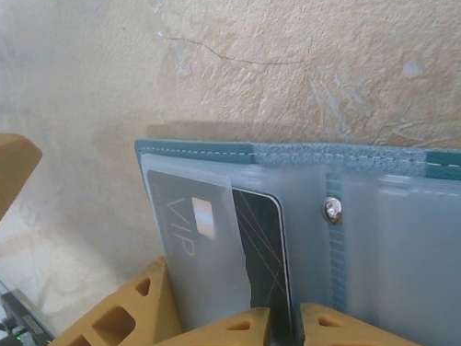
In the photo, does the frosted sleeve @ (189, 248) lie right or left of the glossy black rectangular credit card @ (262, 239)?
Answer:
left
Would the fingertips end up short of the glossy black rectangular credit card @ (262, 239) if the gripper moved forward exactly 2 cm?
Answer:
no
